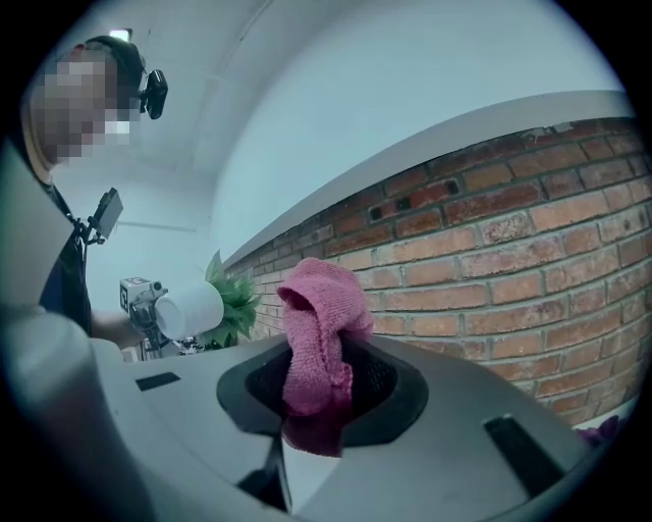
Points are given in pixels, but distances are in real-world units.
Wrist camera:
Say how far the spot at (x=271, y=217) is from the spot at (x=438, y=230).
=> About 51.6 centimeters apart.
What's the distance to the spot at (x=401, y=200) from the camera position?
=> 35.7 centimeters from the camera.
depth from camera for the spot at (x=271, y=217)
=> About 53.4 centimeters.
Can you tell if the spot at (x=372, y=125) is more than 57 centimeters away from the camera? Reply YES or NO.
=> NO
